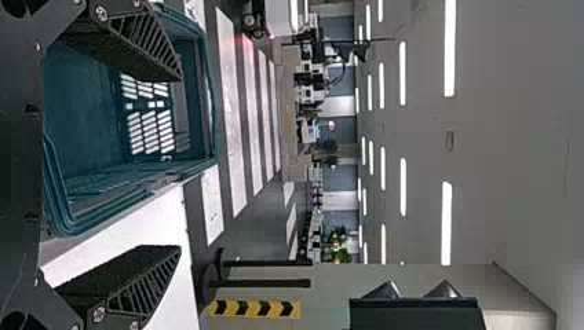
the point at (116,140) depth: 0.46 m.
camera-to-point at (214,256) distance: 2.74 m.
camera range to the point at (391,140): 7.34 m.
